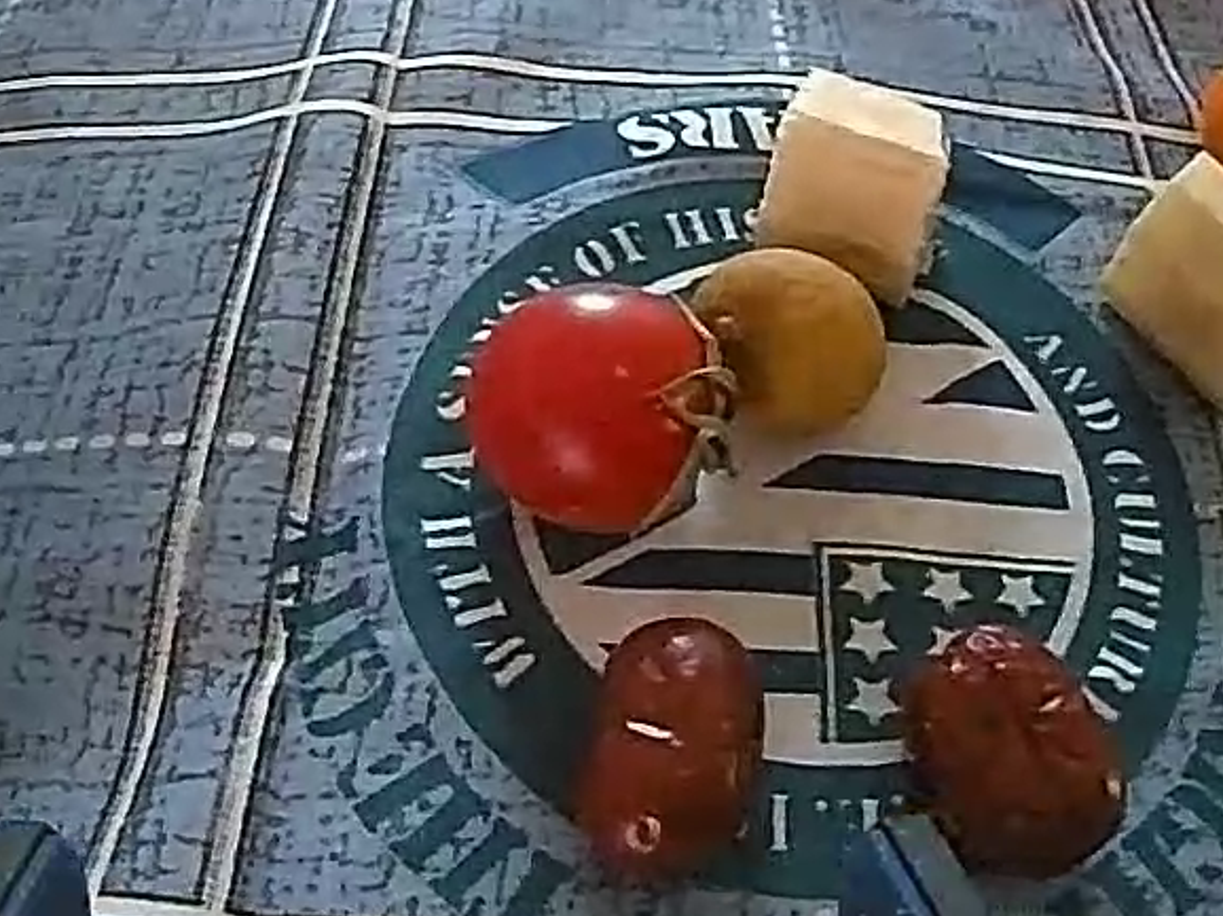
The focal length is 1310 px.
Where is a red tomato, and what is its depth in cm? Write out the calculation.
Location: (589, 381)
Edges: (534, 515), (642, 288)
Size in the image = sqrt((642 - 534)^2 + (515 - 288)^2) = 251 px
Real size ≈ 3.2 cm
Depth = focal length * real size / size in the image = 1310 * 3.2 / 251 = 16.7 cm
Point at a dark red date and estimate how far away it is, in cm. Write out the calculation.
Location: (671, 754)
Edges: (643, 881), (703, 621)
Size in the image = sqrt((703 - 643)^2 + (881 - 621)^2) = 267 px
Real size ≈ 3.1 cm
Depth = focal length * real size / size in the image = 1310 * 3.1 / 267 = 15.2 cm
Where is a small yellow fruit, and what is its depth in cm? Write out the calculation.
Location: (800, 335)
Edges: (758, 248), (836, 424)
Size in the image = sqrt((836 - 758)^2 + (424 - 248)^2) = 193 px
Real size ≈ 2.6 cm
Depth = focal length * real size / size in the image = 1310 * 2.6 / 193 = 17.6 cm
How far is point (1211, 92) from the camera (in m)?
0.200
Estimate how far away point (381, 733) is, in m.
0.160
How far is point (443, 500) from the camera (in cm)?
17.9
